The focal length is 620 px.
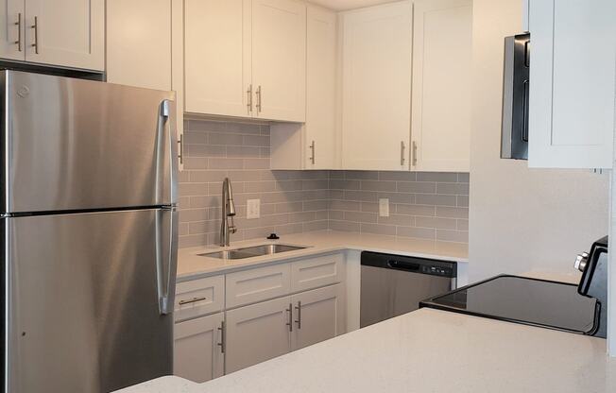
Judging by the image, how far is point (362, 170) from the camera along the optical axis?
4250 millimetres

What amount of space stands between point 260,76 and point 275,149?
26.1 inches

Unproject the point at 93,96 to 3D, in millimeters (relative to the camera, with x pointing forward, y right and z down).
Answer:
(2258, -781, -362)

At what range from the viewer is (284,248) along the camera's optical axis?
3.83 metres

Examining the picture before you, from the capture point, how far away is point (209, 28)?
3.19 meters

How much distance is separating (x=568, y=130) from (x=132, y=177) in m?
1.58

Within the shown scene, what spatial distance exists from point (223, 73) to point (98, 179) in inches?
47.6

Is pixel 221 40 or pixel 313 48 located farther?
pixel 313 48

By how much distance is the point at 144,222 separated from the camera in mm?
2426

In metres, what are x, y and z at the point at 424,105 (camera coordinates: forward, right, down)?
(3.71, 0.70, -0.54)

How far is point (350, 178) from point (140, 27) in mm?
2076

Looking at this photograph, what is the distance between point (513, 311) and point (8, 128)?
1.72 m

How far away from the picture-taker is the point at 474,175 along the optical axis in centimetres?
316

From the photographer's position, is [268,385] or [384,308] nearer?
[268,385]

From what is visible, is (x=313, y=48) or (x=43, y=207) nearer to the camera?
(x=43, y=207)

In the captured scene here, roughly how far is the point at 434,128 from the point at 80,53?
79.2 inches

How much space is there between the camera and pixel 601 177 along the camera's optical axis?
9.13 feet

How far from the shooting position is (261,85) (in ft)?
11.6

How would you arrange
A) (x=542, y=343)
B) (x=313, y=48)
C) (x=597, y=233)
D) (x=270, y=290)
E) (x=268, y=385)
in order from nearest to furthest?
(x=268, y=385)
(x=542, y=343)
(x=597, y=233)
(x=270, y=290)
(x=313, y=48)

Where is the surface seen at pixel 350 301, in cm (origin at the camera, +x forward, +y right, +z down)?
(381, 26, 65)

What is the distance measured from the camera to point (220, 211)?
3.74 m

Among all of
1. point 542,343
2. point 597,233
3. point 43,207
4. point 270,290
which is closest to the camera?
point 542,343

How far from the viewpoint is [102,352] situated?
7.57 ft
